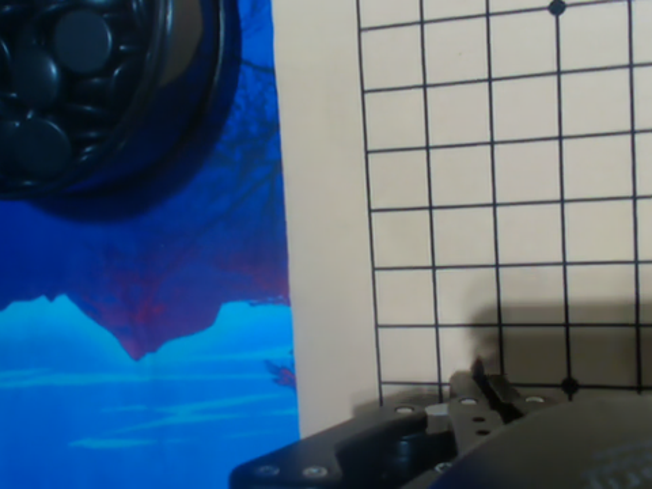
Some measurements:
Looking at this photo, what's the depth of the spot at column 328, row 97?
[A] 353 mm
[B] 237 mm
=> [B]
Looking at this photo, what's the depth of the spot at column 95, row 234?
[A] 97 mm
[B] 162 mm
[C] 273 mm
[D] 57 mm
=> [C]
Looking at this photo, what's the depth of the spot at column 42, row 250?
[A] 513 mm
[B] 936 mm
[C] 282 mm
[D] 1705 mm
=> [C]
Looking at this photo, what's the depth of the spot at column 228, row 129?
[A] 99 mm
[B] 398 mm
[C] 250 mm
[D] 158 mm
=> [C]
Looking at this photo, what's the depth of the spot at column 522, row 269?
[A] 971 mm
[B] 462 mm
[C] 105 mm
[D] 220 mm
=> [D]
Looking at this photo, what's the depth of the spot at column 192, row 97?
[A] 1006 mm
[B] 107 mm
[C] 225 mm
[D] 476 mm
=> [C]
